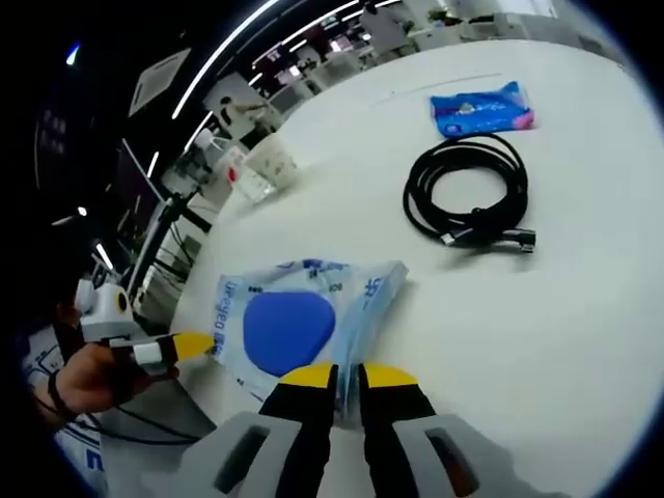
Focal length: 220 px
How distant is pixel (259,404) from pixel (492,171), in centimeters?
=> 28.9 cm
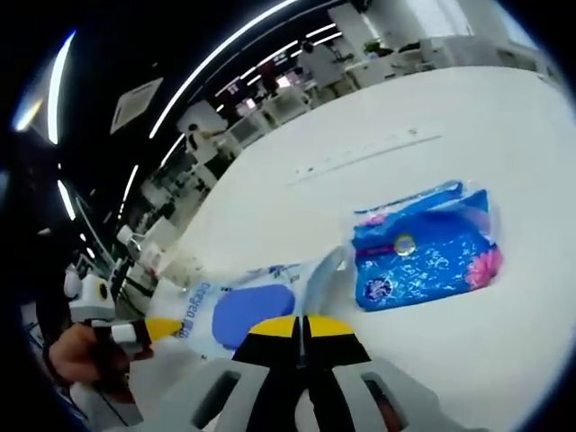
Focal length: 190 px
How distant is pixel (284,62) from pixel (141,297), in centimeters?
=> 350.9 cm
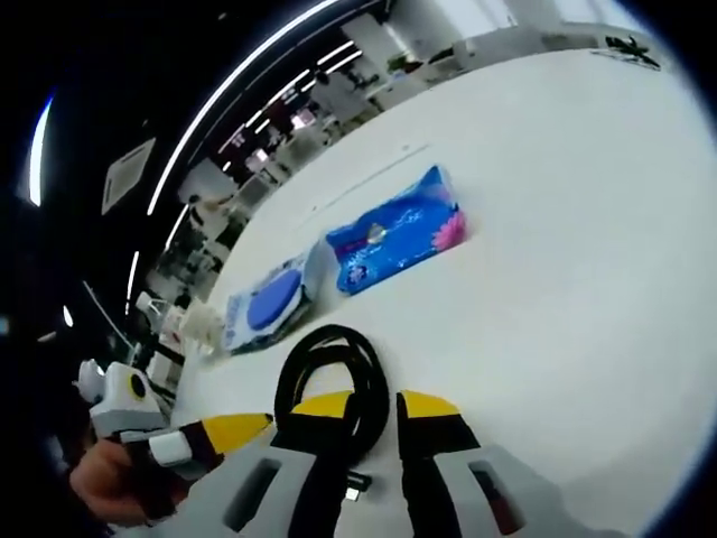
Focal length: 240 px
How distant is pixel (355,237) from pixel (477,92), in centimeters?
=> 48.3 cm
